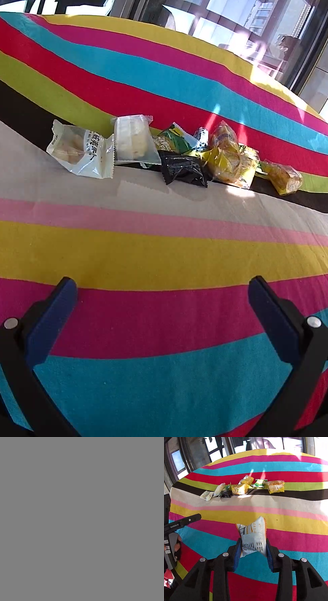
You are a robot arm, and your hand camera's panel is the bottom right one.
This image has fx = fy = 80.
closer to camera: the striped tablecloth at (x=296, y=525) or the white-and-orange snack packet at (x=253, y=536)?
The white-and-orange snack packet, I think.
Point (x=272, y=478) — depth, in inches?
Its depth is about 11.5 in.
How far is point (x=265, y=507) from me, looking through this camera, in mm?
Its depth is about 208 mm.
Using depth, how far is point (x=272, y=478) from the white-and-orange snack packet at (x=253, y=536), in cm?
29.8 cm or so.
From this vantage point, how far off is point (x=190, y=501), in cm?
Maybe 32.7 cm.
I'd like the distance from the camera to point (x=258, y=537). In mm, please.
About 97 mm.
